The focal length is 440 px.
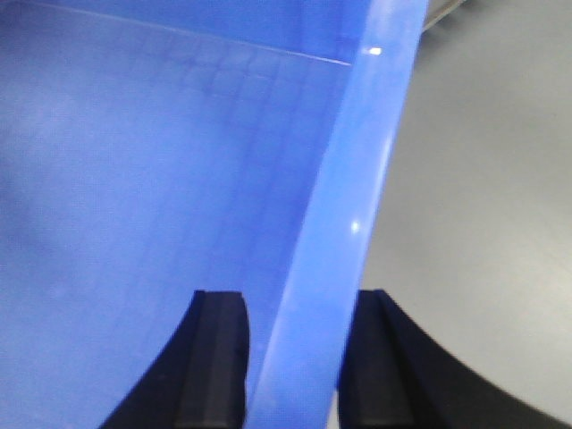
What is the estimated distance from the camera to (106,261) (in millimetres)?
260

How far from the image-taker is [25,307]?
0.257 m

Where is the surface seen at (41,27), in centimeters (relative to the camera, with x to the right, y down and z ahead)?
(-18.7, -13.4, 34.4)

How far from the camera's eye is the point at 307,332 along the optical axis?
0.330 feet

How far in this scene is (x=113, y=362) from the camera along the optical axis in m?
0.255

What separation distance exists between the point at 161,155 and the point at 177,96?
0.141 feet

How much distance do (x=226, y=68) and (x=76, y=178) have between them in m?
0.123

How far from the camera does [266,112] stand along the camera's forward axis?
0.293m

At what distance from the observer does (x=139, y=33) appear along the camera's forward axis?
1.067 feet

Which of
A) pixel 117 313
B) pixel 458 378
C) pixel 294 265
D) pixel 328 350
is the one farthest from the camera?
pixel 117 313

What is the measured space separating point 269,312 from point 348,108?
0.180 metres

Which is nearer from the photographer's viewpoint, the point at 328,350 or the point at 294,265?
the point at 328,350

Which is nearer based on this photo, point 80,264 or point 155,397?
point 155,397

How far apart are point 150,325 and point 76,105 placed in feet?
0.524

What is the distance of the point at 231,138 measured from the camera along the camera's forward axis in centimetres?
27.8

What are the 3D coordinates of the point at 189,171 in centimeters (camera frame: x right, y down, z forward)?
(-6.1, -1.8, 28.4)

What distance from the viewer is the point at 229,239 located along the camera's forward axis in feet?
0.905

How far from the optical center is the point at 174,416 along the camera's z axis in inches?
2.80

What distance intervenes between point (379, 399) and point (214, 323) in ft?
0.123

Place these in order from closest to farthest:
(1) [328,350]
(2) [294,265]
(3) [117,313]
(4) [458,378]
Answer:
(4) [458,378] → (1) [328,350] → (2) [294,265] → (3) [117,313]

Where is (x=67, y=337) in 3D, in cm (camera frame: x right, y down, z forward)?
(-12.3, 7.8, 25.3)
